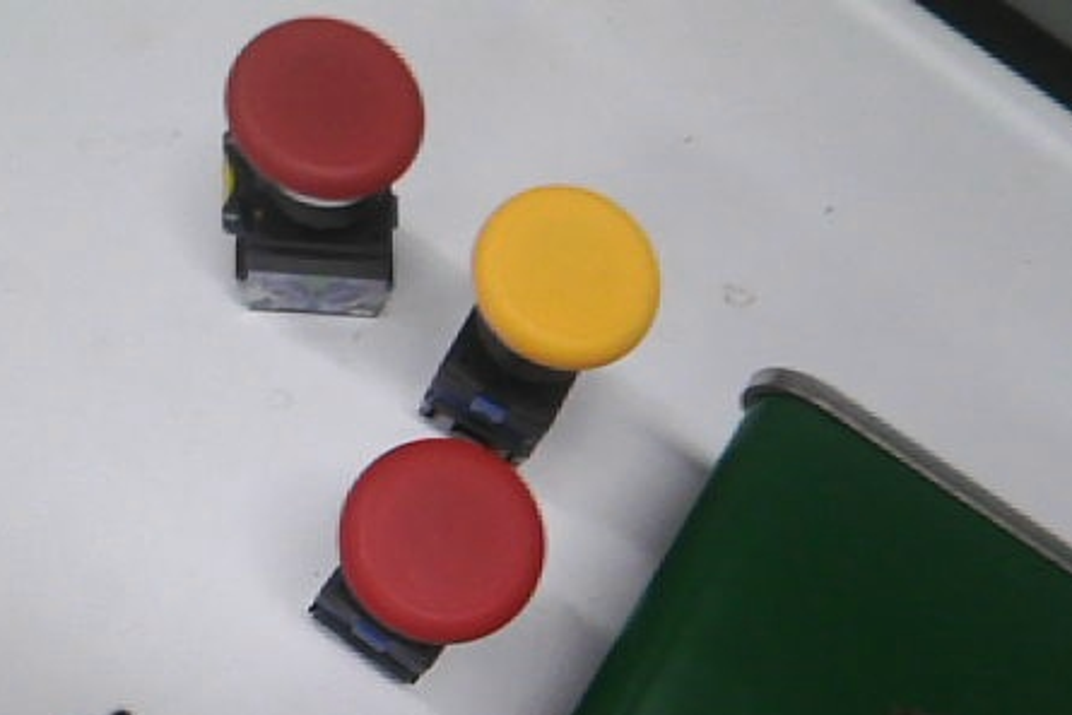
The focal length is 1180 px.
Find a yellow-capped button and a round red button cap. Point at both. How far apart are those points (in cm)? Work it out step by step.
Yellow-capped button: at (567, 270), depth ~ 23.0 cm
Round red button cap: at (326, 109), depth ~ 22.8 cm
Difference across the image ~ 5.5 cm
Depth difference = 23.0 - 22.8 = 0.2 cm
Total distance = sqrt(difference across the image**2 + depth difference**2) = sqrt(5.5**2 + 0.2**2) = 5.5 cm
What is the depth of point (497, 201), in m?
0.314
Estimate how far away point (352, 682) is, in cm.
28.0
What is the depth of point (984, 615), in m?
0.239
